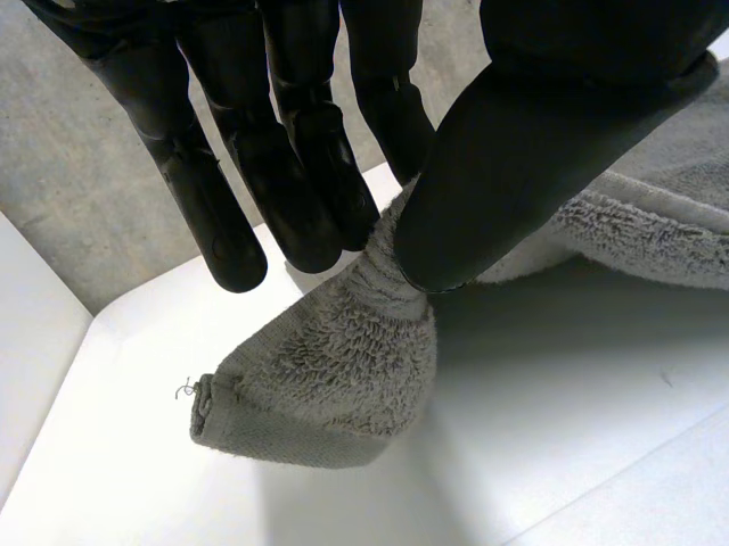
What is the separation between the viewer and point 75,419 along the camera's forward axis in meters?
0.394

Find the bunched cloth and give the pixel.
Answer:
(341, 374)

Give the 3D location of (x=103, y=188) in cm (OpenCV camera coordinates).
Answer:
(-33.7, -11.4, 57.0)

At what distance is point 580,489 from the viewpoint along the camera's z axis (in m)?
0.180

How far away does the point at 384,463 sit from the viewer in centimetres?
22.8

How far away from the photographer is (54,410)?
425 millimetres

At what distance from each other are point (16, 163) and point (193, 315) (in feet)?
0.981

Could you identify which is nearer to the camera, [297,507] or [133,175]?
[297,507]

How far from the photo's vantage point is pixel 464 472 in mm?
207

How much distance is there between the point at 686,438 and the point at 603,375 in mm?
45

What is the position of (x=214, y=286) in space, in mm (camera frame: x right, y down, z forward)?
(-175, 11, 520)

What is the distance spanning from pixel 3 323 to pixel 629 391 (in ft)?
1.745

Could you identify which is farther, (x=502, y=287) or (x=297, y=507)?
(x=502, y=287)

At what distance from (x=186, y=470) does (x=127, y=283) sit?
0.421 m

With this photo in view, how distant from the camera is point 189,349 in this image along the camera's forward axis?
0.417 metres

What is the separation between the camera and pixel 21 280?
49.9 cm

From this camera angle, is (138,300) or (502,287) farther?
(138,300)

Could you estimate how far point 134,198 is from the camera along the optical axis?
0.586m
